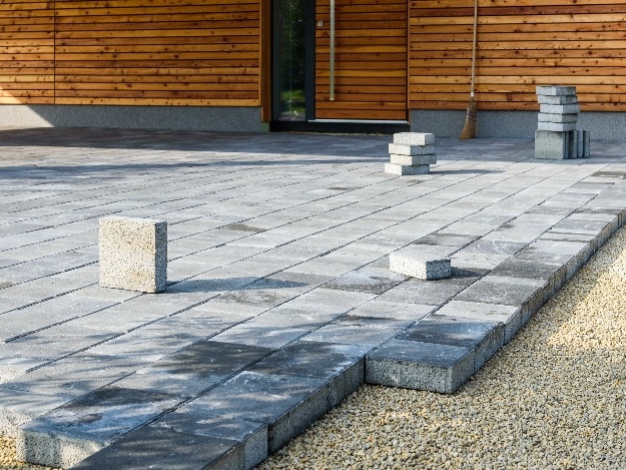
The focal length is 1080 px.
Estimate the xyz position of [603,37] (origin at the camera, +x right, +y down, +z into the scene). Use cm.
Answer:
(375, -255, 1384)

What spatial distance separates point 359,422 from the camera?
10.6ft

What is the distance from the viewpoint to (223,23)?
52.9 ft

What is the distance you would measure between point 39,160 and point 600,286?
278 inches

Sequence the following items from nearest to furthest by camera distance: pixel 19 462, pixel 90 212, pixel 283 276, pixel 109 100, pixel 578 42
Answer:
pixel 19 462 → pixel 283 276 → pixel 90 212 → pixel 578 42 → pixel 109 100

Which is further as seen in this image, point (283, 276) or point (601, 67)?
point (601, 67)

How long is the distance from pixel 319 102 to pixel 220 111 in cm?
158

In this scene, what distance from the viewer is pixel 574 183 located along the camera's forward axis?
345 inches

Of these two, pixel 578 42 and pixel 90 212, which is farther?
pixel 578 42

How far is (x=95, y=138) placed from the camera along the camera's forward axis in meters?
14.5

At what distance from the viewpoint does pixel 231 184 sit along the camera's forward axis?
28.8ft

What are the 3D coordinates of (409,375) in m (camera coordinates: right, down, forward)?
(0.31, 0.46, 3.50)

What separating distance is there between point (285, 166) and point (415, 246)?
4.81m

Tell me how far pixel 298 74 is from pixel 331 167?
19.5 feet

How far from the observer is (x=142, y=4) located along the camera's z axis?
16.7m

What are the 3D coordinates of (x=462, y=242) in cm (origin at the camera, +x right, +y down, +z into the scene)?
(81, 4, 586)

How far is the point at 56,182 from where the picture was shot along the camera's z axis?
8779 millimetres

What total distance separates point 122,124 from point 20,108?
1.94 meters

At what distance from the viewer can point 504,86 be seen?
14.4 meters

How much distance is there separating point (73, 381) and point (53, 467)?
1.43 ft

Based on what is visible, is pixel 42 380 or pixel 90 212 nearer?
pixel 42 380

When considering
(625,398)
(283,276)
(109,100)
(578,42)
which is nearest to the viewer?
(625,398)

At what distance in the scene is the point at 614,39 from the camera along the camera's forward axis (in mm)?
13792
